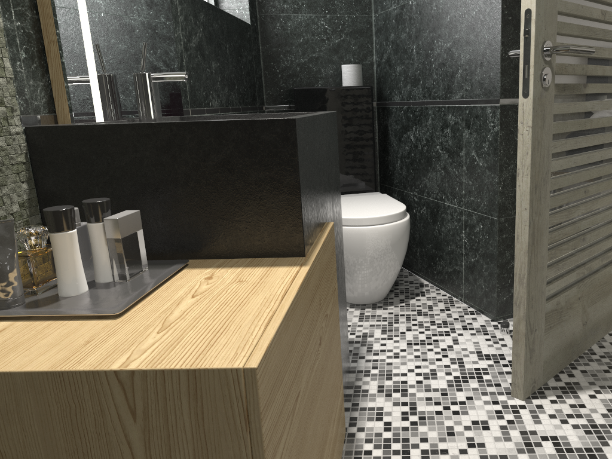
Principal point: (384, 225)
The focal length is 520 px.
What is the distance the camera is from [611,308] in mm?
2412

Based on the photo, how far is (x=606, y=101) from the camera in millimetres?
2052

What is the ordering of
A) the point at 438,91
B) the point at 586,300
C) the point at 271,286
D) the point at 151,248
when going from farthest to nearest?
the point at 438,91, the point at 586,300, the point at 151,248, the point at 271,286

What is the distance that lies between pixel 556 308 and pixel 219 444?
5.04 ft

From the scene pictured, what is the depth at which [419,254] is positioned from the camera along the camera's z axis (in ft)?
10.6

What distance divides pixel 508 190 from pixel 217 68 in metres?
1.49

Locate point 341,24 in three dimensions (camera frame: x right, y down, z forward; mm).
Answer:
(-273, -1293, 3353)

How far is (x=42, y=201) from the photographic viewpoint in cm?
122

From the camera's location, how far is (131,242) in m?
11.2

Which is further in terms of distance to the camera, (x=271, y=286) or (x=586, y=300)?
(x=586, y=300)

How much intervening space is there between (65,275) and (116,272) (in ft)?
18.0

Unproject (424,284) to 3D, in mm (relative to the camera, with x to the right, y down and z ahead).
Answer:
(239, 356, 3145)

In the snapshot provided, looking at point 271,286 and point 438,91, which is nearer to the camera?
point 271,286

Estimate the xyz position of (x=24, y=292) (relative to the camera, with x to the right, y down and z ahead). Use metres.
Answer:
(-4.12, 0.77, 5.99)

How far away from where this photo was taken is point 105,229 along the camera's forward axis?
3.49 feet

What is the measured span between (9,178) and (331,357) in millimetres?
877

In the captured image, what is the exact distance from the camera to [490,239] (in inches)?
100.0

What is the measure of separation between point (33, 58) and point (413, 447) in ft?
4.92

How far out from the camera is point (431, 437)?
1719 millimetres

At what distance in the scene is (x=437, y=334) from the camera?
248 centimetres

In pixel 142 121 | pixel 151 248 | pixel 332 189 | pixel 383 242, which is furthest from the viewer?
pixel 383 242

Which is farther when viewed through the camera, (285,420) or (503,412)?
(503,412)

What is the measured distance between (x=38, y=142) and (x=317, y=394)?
0.86 m
